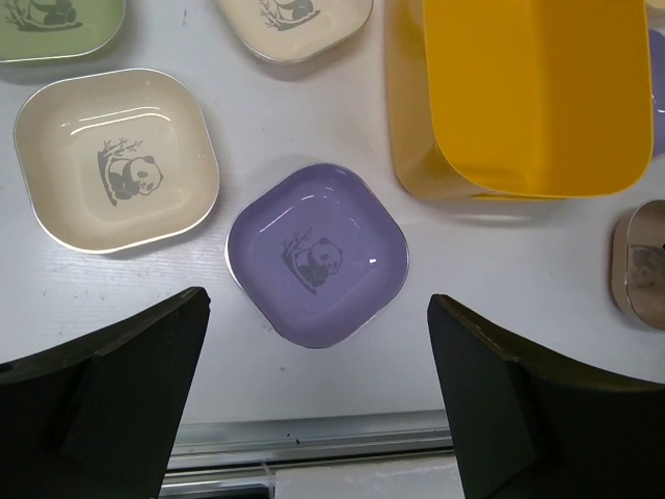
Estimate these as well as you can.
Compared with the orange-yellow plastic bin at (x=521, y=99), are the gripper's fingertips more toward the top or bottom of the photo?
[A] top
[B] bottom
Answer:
B
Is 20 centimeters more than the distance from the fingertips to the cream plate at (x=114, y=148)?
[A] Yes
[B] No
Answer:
B
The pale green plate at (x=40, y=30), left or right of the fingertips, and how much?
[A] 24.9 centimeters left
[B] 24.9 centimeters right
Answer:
A
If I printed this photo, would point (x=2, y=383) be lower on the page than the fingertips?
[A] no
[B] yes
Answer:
B
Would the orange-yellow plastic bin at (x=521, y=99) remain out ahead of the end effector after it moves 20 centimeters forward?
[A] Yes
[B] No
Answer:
A
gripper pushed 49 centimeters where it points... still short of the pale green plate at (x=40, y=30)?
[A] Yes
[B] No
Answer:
B
